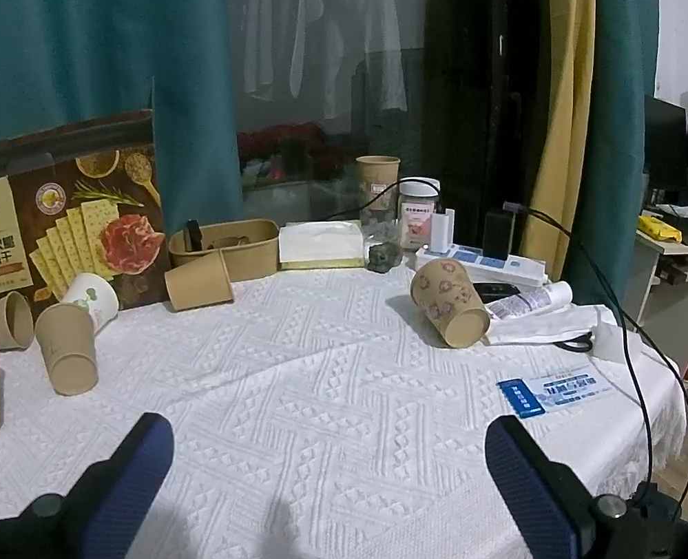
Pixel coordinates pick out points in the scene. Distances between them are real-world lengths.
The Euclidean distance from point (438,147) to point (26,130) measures 109.7 centimetres.
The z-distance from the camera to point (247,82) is 103.9 centimetres.
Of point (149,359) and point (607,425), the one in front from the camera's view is point (607,425).
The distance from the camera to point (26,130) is 46.8 centimetres.
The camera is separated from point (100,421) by 33.1 centimetres.
